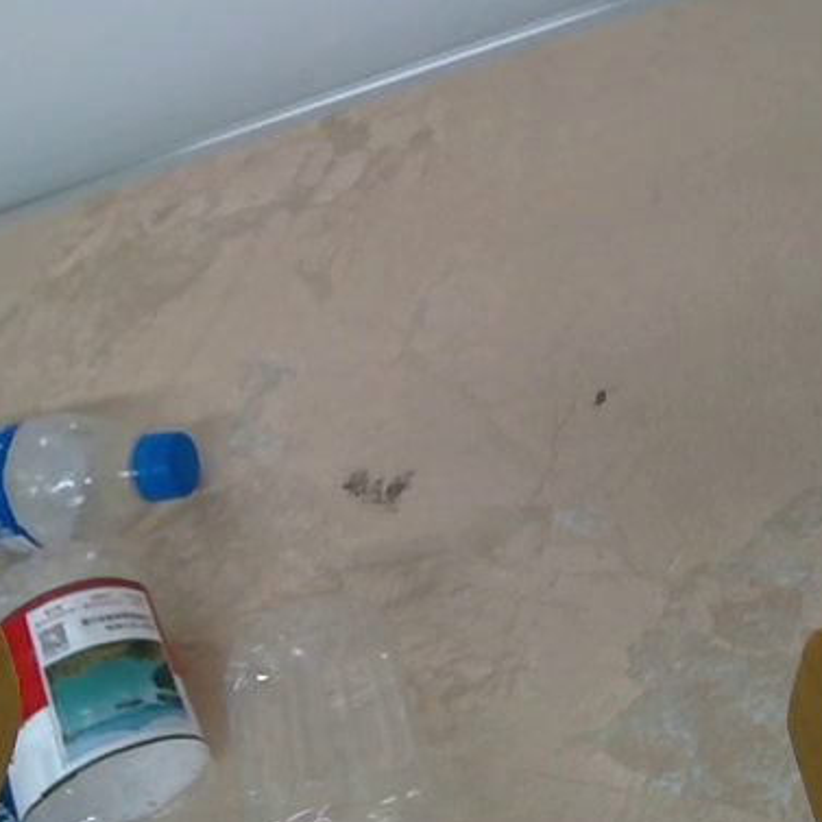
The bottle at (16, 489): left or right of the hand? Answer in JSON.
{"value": "left"}

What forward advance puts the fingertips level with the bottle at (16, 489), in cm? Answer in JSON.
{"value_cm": 23.5}

